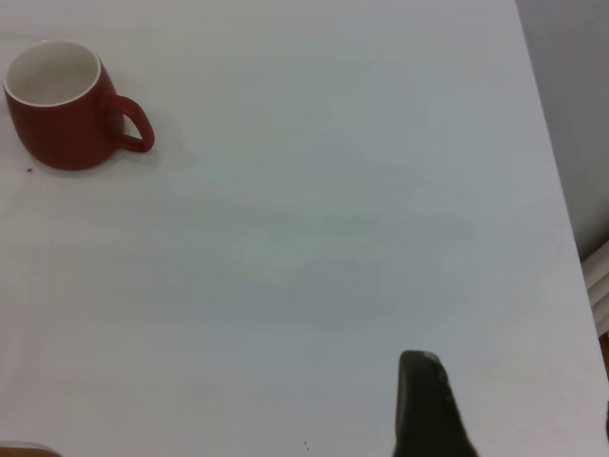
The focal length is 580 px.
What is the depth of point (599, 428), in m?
0.459
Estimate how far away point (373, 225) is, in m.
0.541
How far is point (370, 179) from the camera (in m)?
0.567
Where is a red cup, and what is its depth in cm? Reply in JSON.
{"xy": [66, 104], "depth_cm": 47.2}
